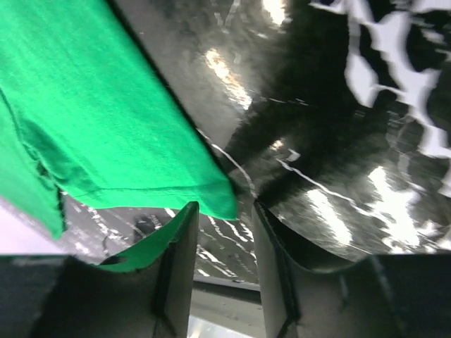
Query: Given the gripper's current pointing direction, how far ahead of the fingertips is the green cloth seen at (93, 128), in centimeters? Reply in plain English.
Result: The along-axis distance from the fingertips to the green cloth seen at (93, 128) works out to 4.6 cm.
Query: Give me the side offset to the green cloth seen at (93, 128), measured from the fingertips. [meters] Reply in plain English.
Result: The lateral move that lines the hand up with the green cloth seen at (93, 128) is 0.080 m to the left.
